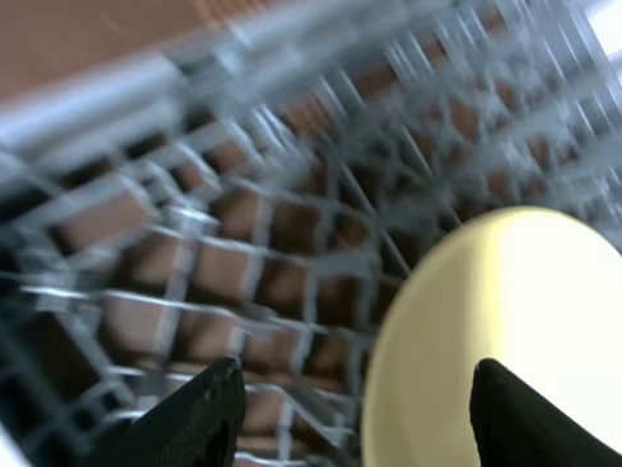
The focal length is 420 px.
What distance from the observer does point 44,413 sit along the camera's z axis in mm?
221

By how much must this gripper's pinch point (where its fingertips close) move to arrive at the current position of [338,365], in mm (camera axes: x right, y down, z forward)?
(11, 52, 179)

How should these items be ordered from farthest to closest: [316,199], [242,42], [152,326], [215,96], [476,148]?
[476,148] > [316,199] > [152,326] > [215,96] > [242,42]

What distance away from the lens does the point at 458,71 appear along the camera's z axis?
1.059 ft

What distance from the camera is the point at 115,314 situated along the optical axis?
0.243m

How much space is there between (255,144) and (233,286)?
9.0 centimetres

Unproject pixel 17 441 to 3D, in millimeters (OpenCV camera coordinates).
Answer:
(-120, 86, 184)

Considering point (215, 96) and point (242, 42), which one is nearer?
point (242, 42)

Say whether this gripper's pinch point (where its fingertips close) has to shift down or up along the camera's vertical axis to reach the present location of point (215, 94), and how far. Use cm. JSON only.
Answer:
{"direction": "up", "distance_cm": 10.4}

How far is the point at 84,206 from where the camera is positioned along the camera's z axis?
244mm

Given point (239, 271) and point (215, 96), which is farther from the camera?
point (239, 271)

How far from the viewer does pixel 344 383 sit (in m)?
0.274

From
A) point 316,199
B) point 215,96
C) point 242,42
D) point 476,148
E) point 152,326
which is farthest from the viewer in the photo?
point 476,148

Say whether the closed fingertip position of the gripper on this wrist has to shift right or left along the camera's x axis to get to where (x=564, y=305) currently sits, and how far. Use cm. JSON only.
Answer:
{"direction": "right", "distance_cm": 13.6}

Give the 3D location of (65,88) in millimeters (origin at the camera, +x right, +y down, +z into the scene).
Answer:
(-140, -83, 253)

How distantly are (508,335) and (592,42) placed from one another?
11.49 inches

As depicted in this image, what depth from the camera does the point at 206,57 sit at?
0.189 metres

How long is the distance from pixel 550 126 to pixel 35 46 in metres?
0.375

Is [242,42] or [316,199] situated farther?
[316,199]

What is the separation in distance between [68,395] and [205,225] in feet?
0.373

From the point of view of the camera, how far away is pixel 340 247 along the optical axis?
284 mm

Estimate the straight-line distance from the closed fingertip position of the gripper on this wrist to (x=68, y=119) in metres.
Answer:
0.144

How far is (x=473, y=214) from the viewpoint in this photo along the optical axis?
30.8 centimetres

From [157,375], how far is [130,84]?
6.16 inches

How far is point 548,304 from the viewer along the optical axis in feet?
0.742

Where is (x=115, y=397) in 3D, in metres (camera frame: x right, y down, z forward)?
(-0.104, 0.088, 0.235)

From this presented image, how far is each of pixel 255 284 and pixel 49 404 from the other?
0.394 ft
